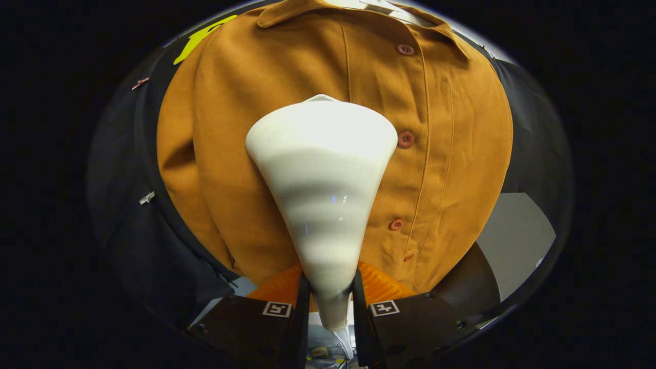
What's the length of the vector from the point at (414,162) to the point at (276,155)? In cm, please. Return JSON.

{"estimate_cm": 10.9}

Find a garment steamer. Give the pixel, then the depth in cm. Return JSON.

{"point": [322, 179], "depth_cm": 9.3}

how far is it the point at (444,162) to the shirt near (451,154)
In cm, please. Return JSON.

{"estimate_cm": 1.3}

